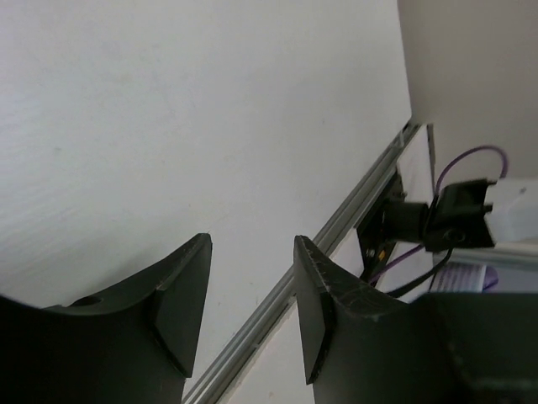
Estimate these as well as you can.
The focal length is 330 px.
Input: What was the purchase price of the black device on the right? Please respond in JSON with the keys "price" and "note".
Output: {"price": null, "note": "The price cannot be determined from the photograph."}
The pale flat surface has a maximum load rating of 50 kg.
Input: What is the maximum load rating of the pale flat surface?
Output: 50 kg
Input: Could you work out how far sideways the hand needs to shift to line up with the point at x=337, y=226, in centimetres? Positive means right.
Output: 9.6
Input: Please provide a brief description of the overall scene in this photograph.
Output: The view looks past two dark gripper fingers toward a plain, pale flat surface with a metallic strip along its edge. Beyond the edge, on the right, there is a black device with purple and dark cables. The lighting is rather dim.
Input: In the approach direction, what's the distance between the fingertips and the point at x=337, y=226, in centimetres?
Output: 15.7
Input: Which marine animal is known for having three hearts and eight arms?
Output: The octopus
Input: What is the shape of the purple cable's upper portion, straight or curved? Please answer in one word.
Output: Curved
